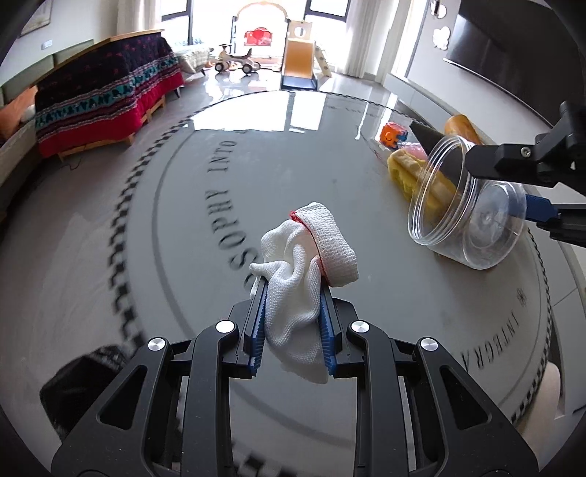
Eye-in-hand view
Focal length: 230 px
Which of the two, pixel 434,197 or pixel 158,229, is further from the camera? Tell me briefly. Pixel 434,197, I'd say.
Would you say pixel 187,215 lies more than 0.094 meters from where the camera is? yes
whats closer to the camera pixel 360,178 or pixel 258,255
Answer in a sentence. Pixel 258,255 is nearer.
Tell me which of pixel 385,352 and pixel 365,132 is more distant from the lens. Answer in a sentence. Pixel 365,132 is further away.
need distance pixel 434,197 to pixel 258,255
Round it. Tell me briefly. Estimated: 0.21 meters.
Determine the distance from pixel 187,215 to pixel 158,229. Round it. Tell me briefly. Around 0.03 meters, point to point.
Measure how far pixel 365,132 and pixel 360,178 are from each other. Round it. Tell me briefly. Roughly 0.17 meters in a straight line.
